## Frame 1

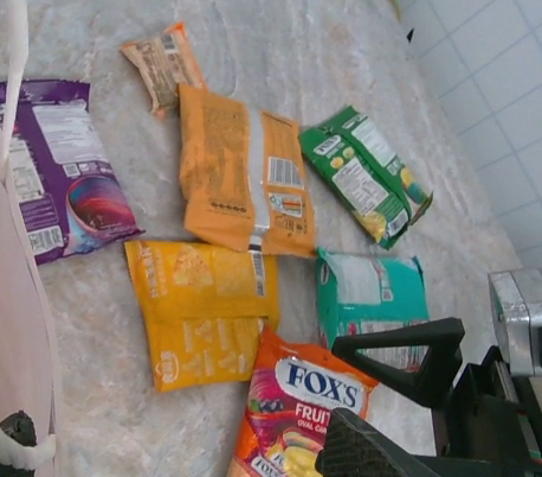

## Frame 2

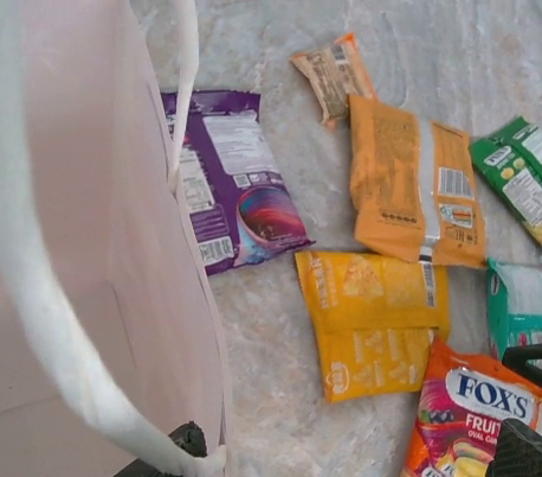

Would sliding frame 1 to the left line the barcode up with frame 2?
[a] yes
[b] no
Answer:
b
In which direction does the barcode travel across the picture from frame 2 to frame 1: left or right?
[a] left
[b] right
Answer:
a
